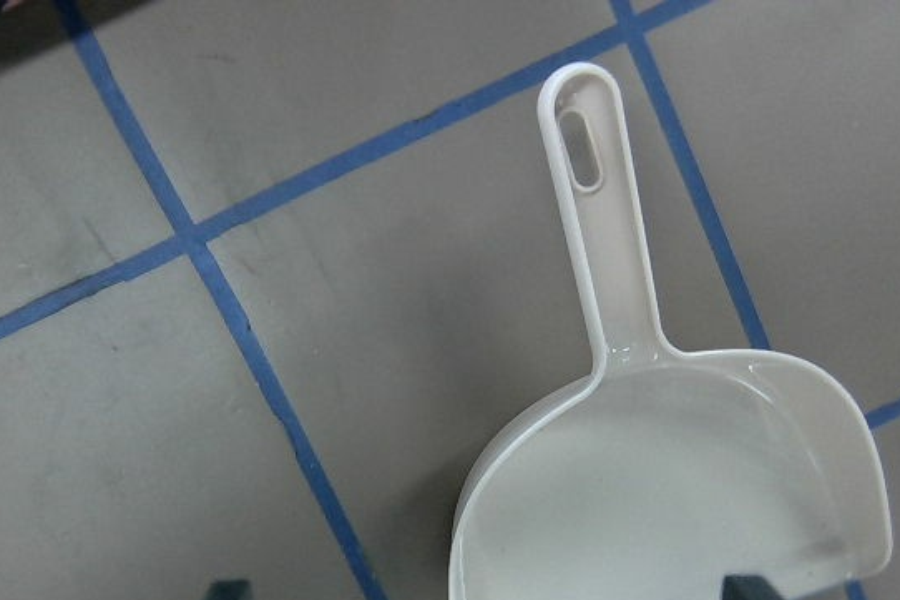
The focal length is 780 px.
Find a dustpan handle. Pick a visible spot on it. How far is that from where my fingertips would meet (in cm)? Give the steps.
Where the fingertips would meet: at (486, 585), depth ≈ 15.9 cm
Dustpan handle: at (580, 107), depth ≈ 35.6 cm
Ahead = object depth - fingertip depth = 35.6 - 15.9 = 19.7 cm
Right of the fingertips ≈ 5.8 cm
Down from the fingertips ≈ -17.2 cm
Straight-line distance = √(ahead² + right² + down²) = √(19.7² + 5.8² + (-17.2)²) = 26.8 cm
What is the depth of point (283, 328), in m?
0.384
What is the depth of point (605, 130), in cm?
34.8
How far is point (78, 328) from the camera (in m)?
0.374
